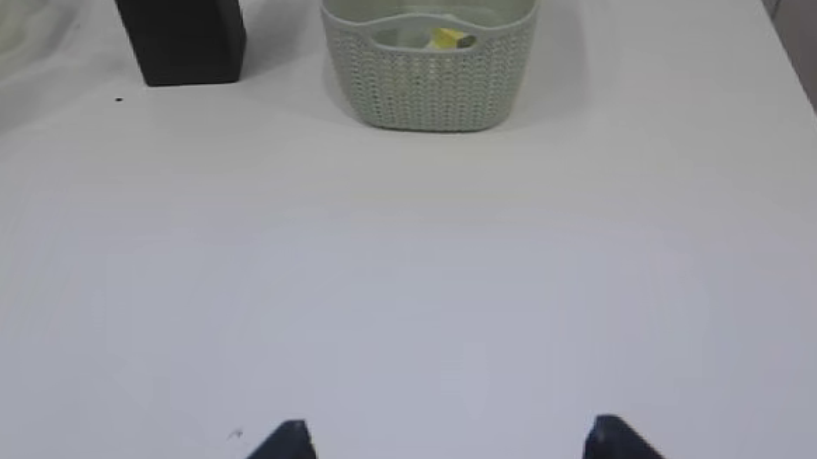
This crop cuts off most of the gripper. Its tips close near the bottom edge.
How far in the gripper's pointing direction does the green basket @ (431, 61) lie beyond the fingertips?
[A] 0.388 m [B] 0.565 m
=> A
